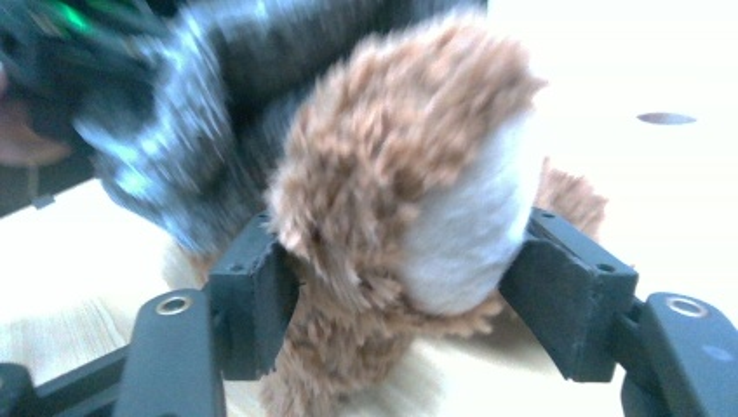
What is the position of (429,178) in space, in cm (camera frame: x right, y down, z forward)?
(1.2, -0.6, 7.5)

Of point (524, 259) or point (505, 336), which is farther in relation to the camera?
point (505, 336)

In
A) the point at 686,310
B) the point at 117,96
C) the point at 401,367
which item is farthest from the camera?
the point at 401,367

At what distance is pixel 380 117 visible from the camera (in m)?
0.077

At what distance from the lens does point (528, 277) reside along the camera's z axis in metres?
0.089

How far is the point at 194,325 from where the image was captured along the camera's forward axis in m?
0.063

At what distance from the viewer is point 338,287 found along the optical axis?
3.41 inches

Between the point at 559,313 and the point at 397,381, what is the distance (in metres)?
0.117

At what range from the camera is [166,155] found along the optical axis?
0.128 meters

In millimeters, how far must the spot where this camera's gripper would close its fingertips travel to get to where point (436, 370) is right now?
98

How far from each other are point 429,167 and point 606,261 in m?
0.040

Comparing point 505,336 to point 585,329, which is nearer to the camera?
point 585,329

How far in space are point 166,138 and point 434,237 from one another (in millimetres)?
98

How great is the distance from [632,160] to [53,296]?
46.5 centimetres

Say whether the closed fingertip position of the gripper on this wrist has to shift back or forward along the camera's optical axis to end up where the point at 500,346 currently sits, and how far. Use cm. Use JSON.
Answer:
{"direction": "forward", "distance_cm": 6.8}

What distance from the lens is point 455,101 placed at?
7.5cm

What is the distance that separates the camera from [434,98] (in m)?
0.076

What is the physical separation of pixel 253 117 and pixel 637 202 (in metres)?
0.245

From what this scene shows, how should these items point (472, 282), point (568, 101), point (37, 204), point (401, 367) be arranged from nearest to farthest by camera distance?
point (472, 282)
point (401, 367)
point (568, 101)
point (37, 204)

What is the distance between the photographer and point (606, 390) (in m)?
0.155

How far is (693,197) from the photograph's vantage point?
0.239 metres

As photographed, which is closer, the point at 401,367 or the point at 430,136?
the point at 430,136

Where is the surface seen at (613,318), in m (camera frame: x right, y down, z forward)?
(0.046, 0.021, 0.071)

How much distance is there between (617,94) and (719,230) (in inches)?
9.13

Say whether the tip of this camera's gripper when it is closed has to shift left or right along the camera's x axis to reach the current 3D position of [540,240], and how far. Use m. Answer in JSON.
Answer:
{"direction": "right", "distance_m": 0.030}

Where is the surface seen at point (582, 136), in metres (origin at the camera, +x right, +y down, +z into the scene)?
(0.190, -0.064, 0.333)

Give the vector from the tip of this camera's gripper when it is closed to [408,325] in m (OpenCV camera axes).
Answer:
(0.001, 0.021, -0.023)
